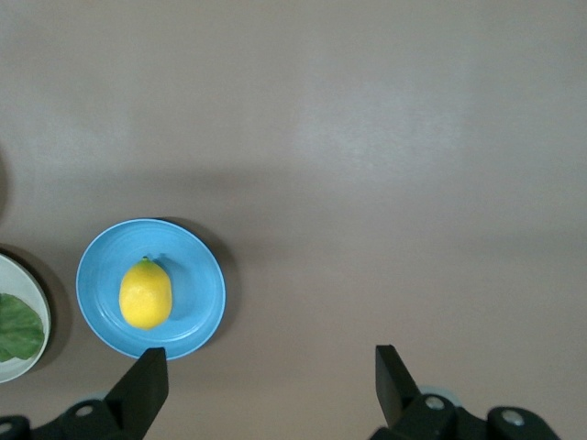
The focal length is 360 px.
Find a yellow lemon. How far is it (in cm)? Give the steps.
Position in the image: (146, 293)
Opposite edges: (145, 257), (145, 329)
Apparent size = 329 - 257 = 72 px
Actual size ≈ 9.1 cm
Distance from the camera = focal length * actual size / apparent size = 360 * 9.1 / 72 = 45.5 cm
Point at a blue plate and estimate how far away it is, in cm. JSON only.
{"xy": [198, 272], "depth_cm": 48.1}
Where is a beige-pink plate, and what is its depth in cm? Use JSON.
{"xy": [21, 278], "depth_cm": 47.8}
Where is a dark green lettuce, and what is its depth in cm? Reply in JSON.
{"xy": [16, 328], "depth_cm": 48.6}
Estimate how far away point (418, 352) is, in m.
0.508
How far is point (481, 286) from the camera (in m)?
0.489
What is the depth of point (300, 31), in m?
0.432
